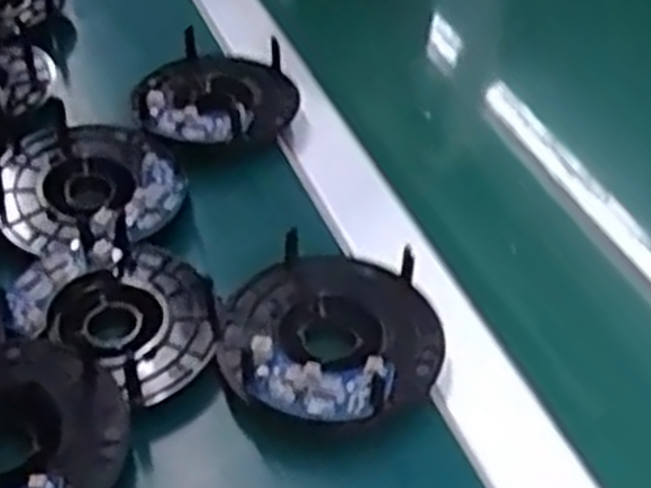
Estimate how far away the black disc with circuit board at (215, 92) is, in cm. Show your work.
Edge pixels: (132, 93), (300, 93)
Physical size ≈ 10.3 cm
Size in pixels = 300 − 132 = 168 px
Focal length ≈ 1000 px
Distance from the camera = focal length × physical size / size in pixels = 1000 × 10.3 / 168 = 61.3 cm
